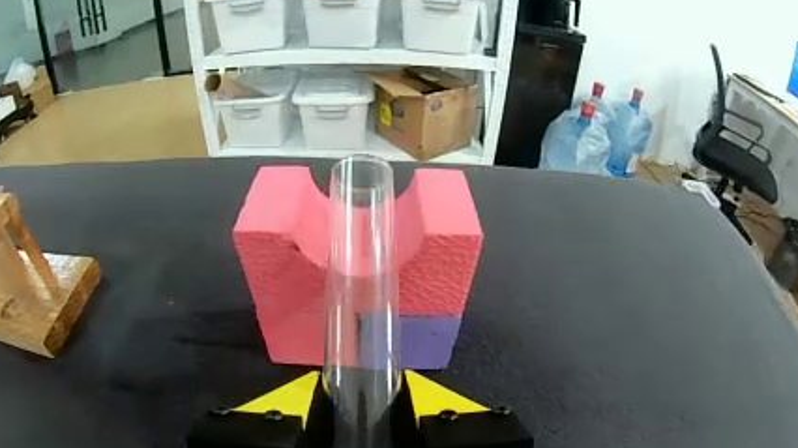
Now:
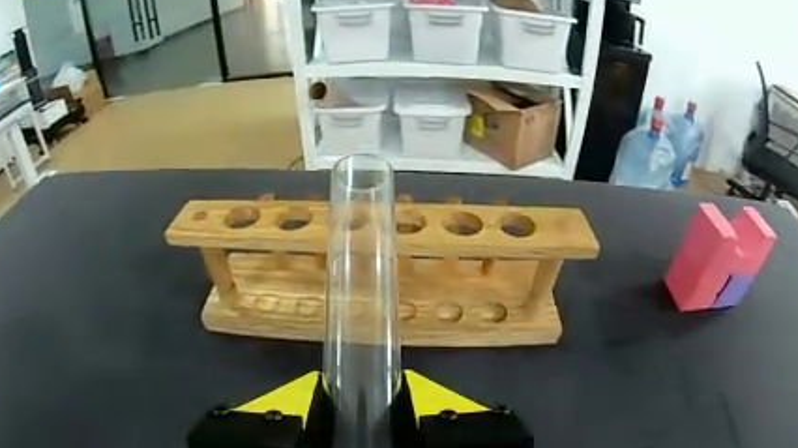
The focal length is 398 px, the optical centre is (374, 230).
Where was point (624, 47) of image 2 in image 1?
[555, 28]
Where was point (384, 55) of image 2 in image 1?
[280, 43]
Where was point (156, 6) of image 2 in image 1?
[102, 1]
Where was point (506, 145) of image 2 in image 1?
[413, 133]
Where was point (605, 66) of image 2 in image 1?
[532, 48]
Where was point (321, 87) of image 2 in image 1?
[216, 78]
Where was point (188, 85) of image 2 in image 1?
[133, 79]
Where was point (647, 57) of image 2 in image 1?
[581, 38]
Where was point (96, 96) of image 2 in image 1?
[45, 92]
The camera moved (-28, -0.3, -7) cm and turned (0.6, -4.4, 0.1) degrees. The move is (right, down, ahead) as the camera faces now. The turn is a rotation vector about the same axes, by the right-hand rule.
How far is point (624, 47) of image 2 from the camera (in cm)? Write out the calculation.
Same point in image 1: (555, 28)
Lens distortion: too large to triangulate
Estimated depth ≈ 135.0 cm
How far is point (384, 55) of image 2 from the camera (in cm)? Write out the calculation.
Same point in image 1: (280, 43)
Lens distortion: too large to triangulate
Estimated depth ≈ 139.5 cm
